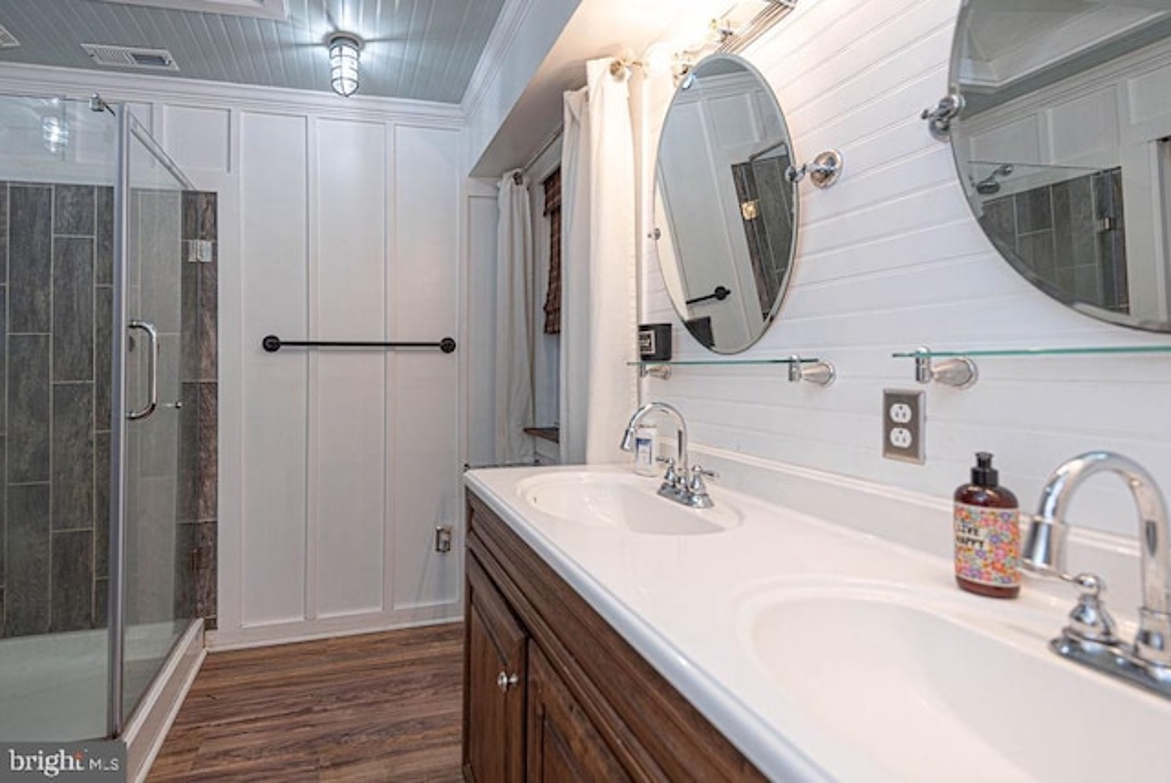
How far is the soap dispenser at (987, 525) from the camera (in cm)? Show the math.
Endpoints: (987, 452), (987, 597)
Physical span ≈ 17.1 cm
Span in the image = 597 − 452 = 145 px
Focal length ≈ 630 px
Distance from the camera = focal length × physical span ÷ span in the image = 630 × 17.1 ÷ 145 = 74.3 cm
